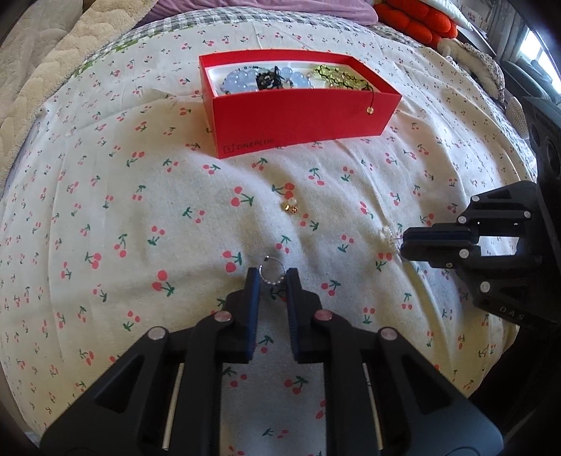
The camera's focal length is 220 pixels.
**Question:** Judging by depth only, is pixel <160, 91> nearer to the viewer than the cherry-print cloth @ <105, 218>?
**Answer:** no

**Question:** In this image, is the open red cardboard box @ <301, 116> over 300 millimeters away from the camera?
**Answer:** no

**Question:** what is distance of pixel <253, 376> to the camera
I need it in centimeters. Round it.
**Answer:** 10 centimeters or so.

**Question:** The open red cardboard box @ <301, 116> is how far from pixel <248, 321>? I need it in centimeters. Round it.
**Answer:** Approximately 14 centimeters.

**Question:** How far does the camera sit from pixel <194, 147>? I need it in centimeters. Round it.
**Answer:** Somewhere near 16 centimeters.

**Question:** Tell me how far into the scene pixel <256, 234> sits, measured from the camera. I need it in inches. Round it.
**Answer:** I'd say 5 inches.

